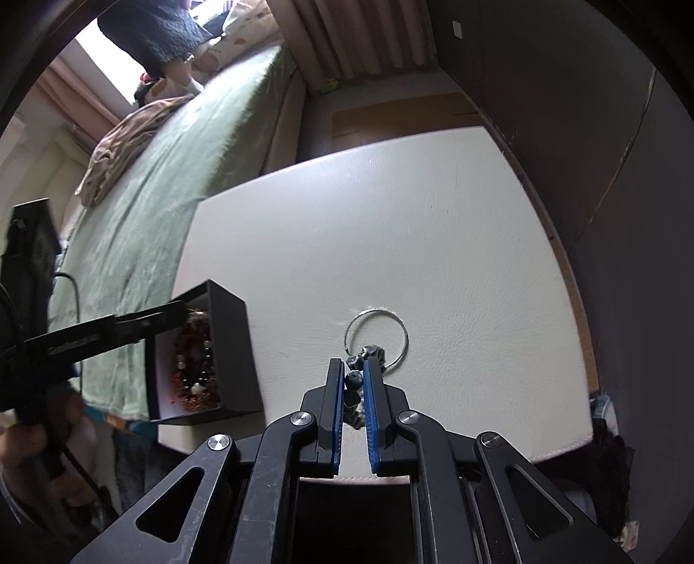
**Looking at this photo, what's the depth of the point at (160, 172) (m)?**
0.530 m

**distance camera the point at (225, 377)
(Unit: m)**
0.186 m

**How far away from the viewer does the point at (207, 127) sit (m)?**
0.553 m

**Work out how far the point at (292, 173) is from the camera's viewpoint. (Unit: m)**
0.325 m

**In terms of depth, which comes first from the camera: the point at (464, 414) or the point at (489, 184)?**
the point at (464, 414)

**Is the point at (483, 402) at less than 0.08 m from the camera? Return a boolean.**
false

**Taking depth into account, what's the distance between the point at (207, 127) and the point at (489, 184) (m)?**
0.725 m

